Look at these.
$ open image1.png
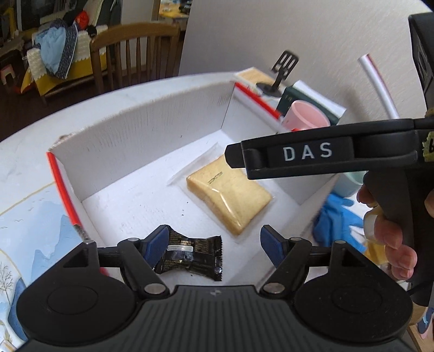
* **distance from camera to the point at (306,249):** 8.7 cm
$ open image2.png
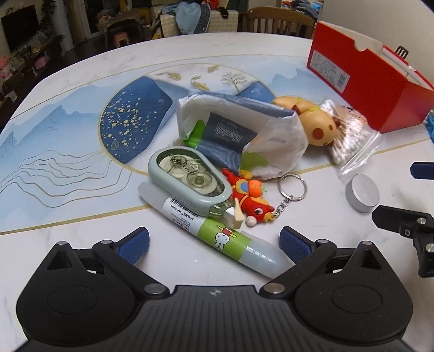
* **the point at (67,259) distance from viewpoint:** 7.0 cm
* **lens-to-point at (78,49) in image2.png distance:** 259.6 cm
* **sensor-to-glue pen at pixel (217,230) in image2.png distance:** 14.0 cm
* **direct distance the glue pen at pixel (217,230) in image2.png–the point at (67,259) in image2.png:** 9.9 cm
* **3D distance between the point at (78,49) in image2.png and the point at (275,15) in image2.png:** 379.3 cm
